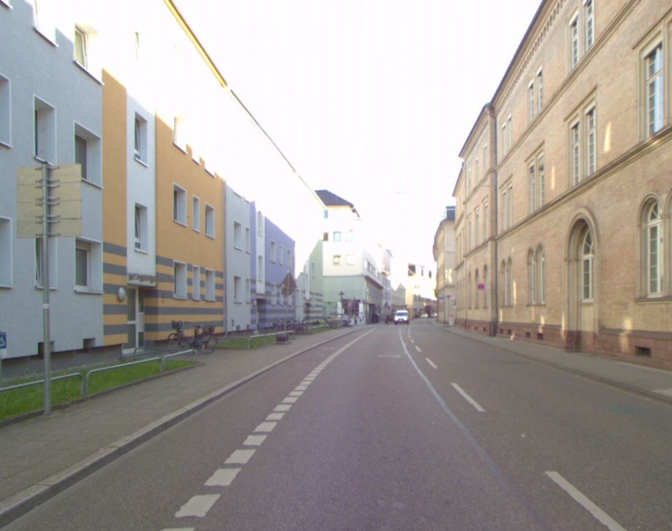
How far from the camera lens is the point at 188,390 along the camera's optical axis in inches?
405

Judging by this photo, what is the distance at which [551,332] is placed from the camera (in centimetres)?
2066

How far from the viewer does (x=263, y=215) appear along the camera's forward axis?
31.5 m

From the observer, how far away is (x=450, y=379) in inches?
472

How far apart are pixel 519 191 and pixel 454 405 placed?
20.1 metres

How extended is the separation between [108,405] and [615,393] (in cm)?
995

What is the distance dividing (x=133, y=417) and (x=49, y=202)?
3.34 meters

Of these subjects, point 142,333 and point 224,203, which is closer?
point 142,333

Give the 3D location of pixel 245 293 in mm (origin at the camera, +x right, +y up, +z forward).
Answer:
(-4702, -1583, 27261)

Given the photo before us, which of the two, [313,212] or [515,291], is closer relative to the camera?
[515,291]

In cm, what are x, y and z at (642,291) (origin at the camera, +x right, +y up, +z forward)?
(837, -74, 1362)

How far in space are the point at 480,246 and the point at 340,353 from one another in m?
18.2

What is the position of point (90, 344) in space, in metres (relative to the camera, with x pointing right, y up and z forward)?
(-6.26, -2.06, 13.28)

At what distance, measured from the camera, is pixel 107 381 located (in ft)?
33.5

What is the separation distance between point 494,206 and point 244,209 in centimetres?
1482

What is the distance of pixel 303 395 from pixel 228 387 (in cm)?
192

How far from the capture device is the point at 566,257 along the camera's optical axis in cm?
1921

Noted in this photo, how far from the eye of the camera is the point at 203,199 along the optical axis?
2179cm

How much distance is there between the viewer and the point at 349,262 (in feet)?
219

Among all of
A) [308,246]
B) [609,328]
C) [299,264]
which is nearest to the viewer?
[609,328]

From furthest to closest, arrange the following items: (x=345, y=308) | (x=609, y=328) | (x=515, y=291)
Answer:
(x=345, y=308), (x=515, y=291), (x=609, y=328)

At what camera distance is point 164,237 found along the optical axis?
1784 centimetres

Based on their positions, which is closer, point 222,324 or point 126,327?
point 126,327
